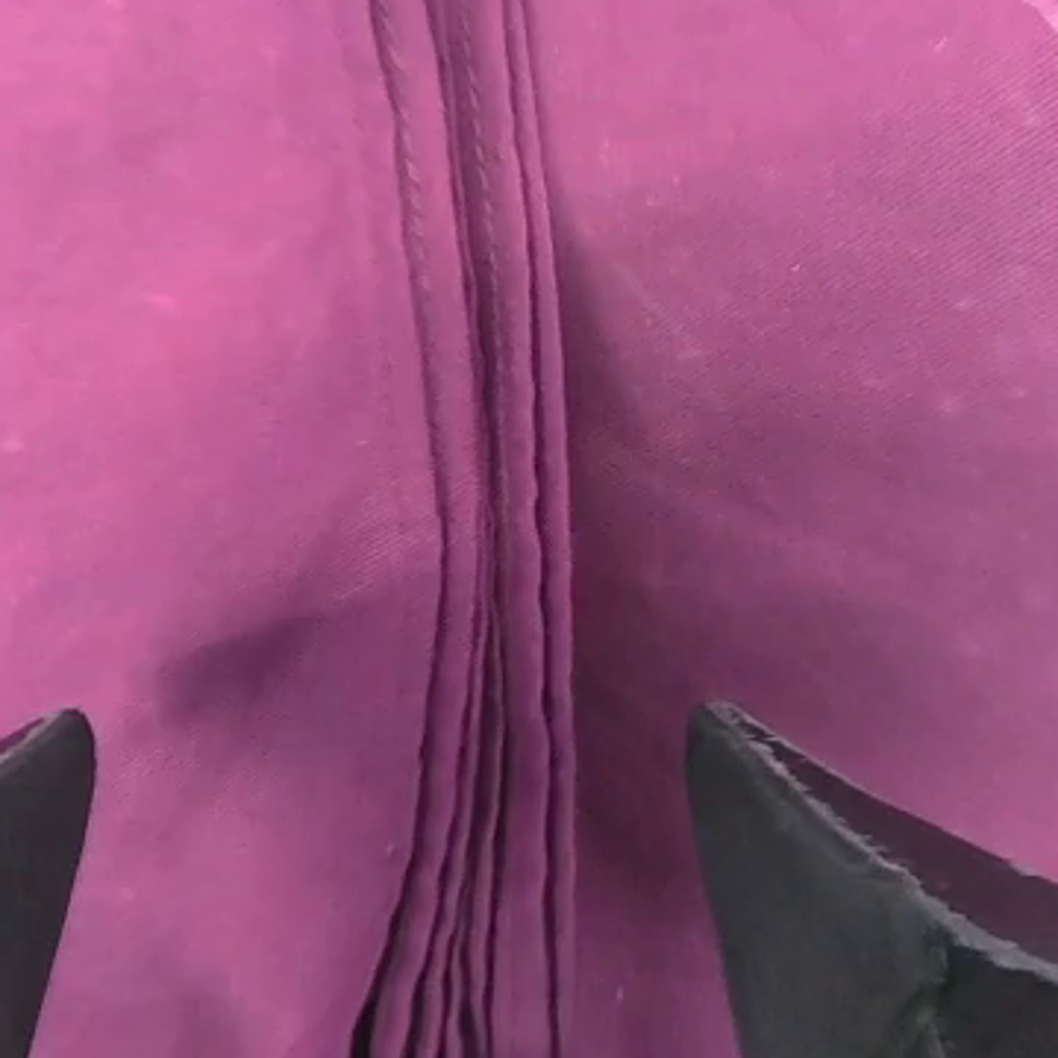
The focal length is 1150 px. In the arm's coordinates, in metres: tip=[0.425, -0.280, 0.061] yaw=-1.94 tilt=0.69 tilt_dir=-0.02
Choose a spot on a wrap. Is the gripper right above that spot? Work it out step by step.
Wrap: at (24, 260)
Where the gripper would land: (428, 679)
Gap right in the image ≈ -0.065 m
Gap up in the image ≈ 0.059 m
Image right, in the arm's axes = (cos(yaw), sin(yaw)) = (cos(-1.94), sin(-1.94)) = (-0.361, -0.933)
Image up, in the arm's axes = (-sin(yaw), cos(yaw)) = (0.933, -0.361)
Move = gap right · image right + gap up · image up = -0.065 · (-0.361, -0.933) + 0.059 · (0.933, -0.361) = (0.079, 0.039) m
New position = tip + move = (0.425, -0.280) + (0.079, 0.039) = (0.504, -0.241) m
Distance to move = √(0.079² + 0.039²) = 0.088 m
Lined up (within 0.02 m)? 0.088 ≥ 0.02, so no
